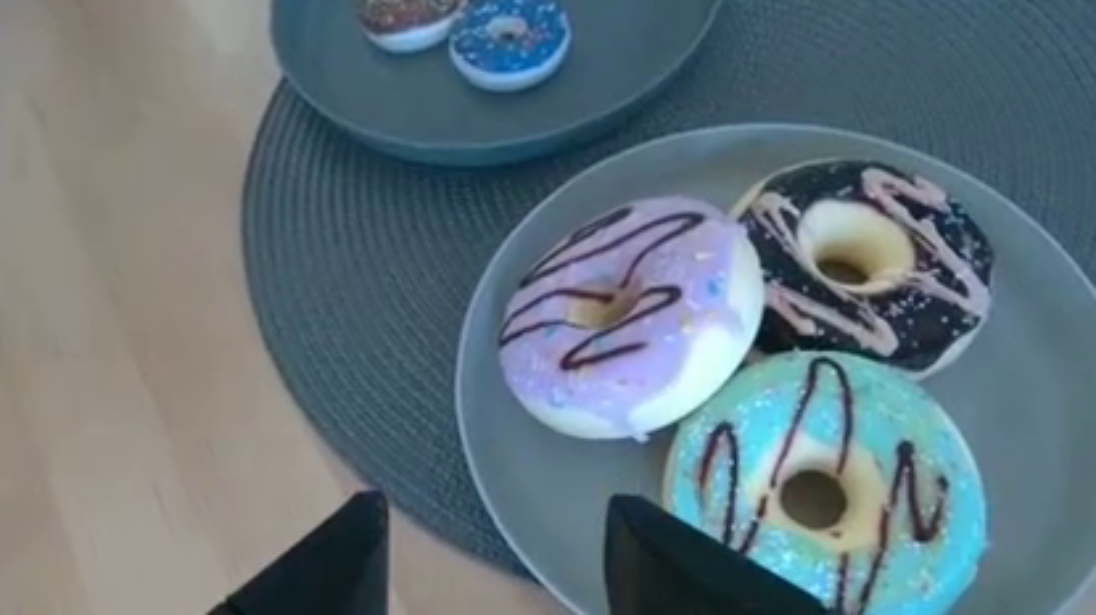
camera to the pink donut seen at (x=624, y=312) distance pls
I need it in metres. 0.255 m.
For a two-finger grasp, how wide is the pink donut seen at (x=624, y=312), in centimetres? 8.2 cm.
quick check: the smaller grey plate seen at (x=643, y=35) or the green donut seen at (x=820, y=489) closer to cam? The green donut.
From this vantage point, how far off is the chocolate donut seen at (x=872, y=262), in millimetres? 272 mm.
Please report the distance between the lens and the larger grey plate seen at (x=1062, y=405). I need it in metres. 0.254 m.
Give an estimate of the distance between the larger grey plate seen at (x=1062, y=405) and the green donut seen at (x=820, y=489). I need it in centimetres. 8.1 cm.
